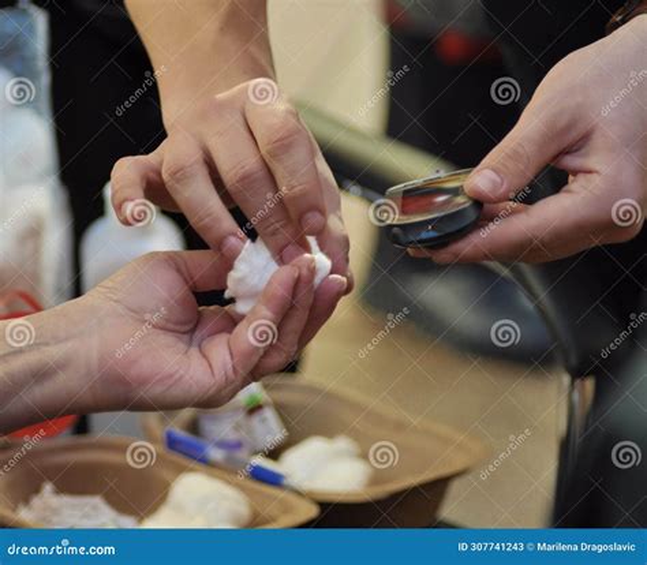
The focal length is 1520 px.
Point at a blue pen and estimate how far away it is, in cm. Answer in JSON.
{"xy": [221, 457], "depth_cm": 104.4}
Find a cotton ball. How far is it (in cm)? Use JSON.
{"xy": [202, 504], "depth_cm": 102.1}
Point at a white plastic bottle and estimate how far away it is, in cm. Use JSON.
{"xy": [124, 240], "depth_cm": 107.0}
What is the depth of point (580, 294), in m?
1.016
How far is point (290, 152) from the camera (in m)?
0.937
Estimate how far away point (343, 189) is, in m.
1.014
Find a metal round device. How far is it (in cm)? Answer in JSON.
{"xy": [432, 210], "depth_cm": 93.7}
